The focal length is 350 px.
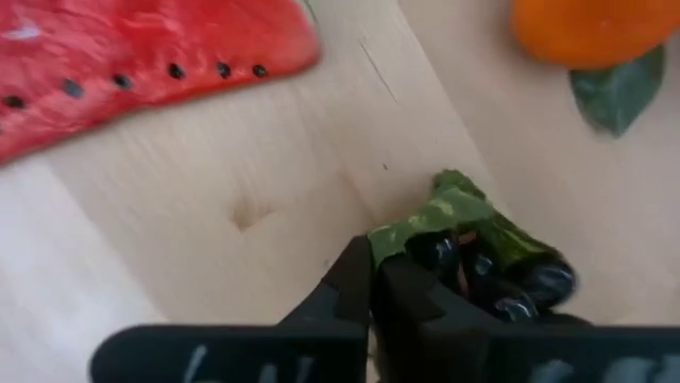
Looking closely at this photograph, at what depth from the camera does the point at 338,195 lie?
0.417 ft

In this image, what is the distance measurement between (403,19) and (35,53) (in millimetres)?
115

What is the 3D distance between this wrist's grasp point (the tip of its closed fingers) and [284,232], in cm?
3.7

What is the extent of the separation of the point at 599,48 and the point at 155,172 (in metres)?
0.152

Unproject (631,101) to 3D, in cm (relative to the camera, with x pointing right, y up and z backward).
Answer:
(10.3, 3.2, -12.1)

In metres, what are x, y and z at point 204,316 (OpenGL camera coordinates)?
(-0.053, -0.048, -0.133)

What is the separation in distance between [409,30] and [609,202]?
0.325 ft

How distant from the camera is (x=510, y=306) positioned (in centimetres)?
9.3

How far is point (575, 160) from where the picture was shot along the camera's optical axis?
12.7cm

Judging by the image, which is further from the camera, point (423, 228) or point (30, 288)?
point (30, 288)

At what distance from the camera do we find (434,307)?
6.3 cm

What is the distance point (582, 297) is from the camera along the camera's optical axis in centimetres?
13.4

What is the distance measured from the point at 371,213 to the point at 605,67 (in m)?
0.092

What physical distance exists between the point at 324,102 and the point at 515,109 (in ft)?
0.227

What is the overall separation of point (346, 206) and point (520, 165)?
0.066 metres

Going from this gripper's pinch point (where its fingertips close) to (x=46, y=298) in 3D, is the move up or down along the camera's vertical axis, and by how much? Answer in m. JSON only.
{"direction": "down", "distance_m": 0.022}

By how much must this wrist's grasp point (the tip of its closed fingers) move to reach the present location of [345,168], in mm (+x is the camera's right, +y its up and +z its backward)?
(-9, 27, -17)

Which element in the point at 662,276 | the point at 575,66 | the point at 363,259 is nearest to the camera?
the point at 363,259

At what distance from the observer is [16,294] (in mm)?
131

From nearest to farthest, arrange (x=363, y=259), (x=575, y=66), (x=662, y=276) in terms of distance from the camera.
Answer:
(x=363, y=259) < (x=575, y=66) < (x=662, y=276)

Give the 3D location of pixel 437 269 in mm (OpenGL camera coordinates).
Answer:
(29, -23, -102)

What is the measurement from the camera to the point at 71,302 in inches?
5.18

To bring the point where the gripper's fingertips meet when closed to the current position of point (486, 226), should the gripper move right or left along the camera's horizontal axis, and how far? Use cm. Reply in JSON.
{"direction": "right", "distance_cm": 3.7}

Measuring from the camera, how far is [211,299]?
132mm

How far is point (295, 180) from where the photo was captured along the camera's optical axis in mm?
126

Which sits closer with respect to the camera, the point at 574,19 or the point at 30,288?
the point at 574,19
